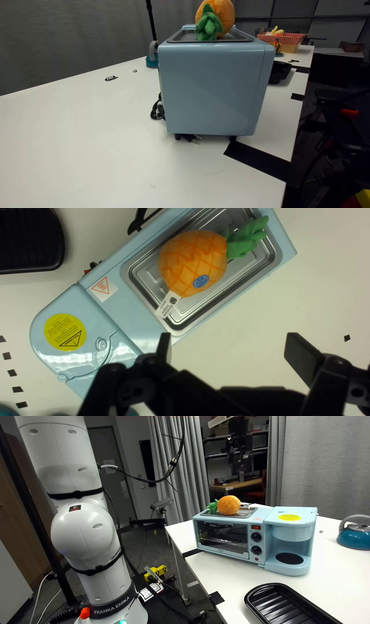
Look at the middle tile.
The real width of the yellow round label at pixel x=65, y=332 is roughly 6.4 centimeters.
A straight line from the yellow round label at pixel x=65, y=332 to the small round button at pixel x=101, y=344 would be 5.8 centimeters long.
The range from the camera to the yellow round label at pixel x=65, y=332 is 33.9 centimeters.
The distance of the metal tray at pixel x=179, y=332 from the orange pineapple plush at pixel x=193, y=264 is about 13.8 centimeters.
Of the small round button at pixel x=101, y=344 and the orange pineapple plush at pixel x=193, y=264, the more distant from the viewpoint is the small round button.
